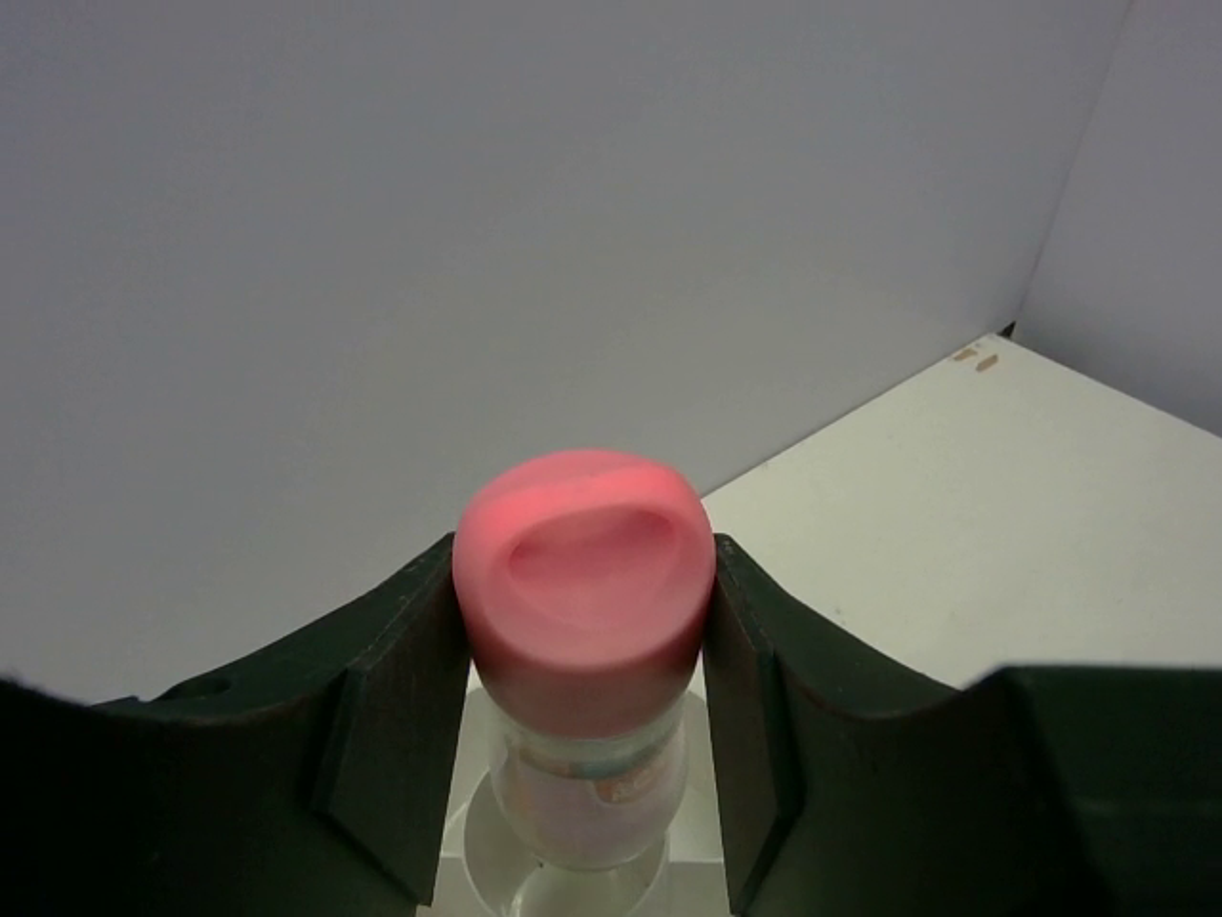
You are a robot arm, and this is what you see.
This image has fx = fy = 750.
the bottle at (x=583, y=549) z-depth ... 11.7 cm.
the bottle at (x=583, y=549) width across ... 3.6 cm.
